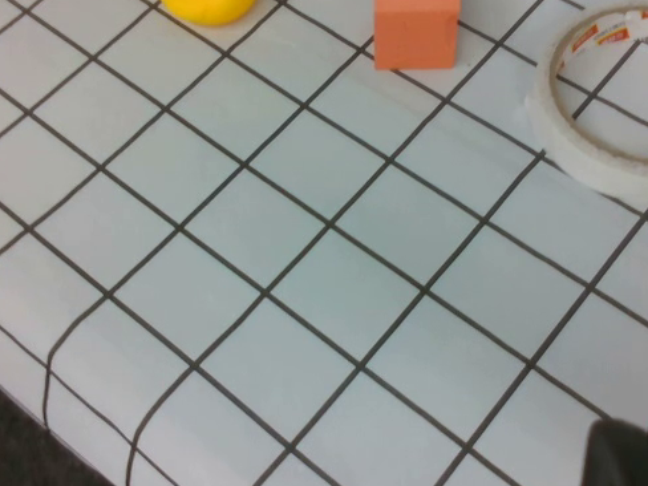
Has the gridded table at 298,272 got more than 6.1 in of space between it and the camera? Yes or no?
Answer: yes
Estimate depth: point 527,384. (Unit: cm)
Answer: 29.3 cm
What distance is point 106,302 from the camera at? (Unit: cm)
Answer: 31.5 cm
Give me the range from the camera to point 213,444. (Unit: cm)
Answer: 28.7 cm
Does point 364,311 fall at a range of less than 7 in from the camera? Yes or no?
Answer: no
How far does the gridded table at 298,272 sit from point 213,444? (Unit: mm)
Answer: 74 mm
